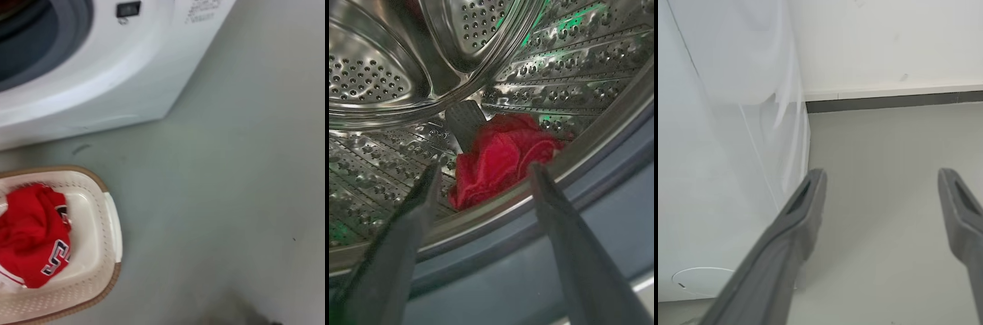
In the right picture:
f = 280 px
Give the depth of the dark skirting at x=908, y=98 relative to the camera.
Approximately 89.8 centimeters.
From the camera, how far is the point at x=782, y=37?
59.3 centimeters from the camera.
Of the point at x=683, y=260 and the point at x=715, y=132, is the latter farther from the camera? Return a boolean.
False
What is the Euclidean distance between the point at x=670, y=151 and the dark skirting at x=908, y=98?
Just about 77.1 centimeters.
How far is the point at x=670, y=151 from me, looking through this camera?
About 28.7 centimeters from the camera.
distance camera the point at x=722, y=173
Approximately 30.5 centimeters.
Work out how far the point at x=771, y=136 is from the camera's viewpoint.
43.0 centimeters.
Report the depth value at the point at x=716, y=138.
I'd estimate 27.5 centimeters.
